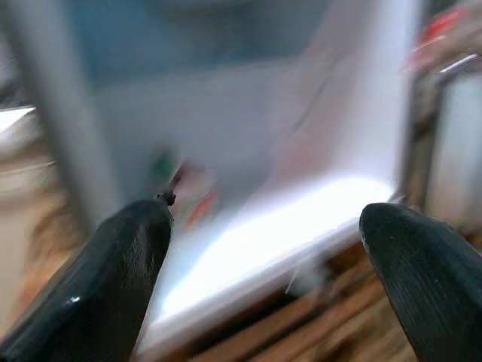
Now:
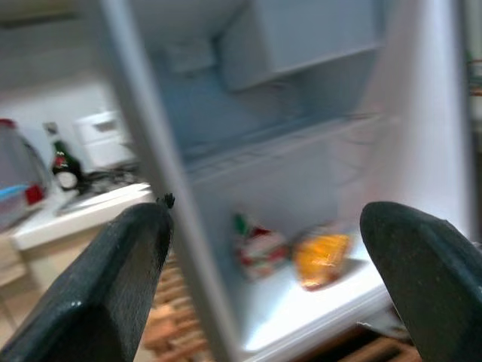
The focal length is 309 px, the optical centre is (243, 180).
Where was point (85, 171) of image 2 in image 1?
out of view
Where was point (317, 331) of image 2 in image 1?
[241, 297]
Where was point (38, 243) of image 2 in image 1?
out of view
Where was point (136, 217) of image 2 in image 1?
on the gripper
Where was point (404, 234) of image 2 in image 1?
on the gripper
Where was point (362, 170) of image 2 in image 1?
[303, 118]
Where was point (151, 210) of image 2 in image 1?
on the gripper
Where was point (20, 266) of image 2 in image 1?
out of view
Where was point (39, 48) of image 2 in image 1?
out of view
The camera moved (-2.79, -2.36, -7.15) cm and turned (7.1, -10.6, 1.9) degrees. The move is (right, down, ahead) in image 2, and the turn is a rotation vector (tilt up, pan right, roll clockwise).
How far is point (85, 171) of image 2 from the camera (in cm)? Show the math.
In image 1: out of view, so can't triangulate
Estimated depth ≈ 96.7 cm
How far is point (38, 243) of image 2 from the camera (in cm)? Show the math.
In image 1: out of view, so can't triangulate
Estimated depth ≈ 61.8 cm
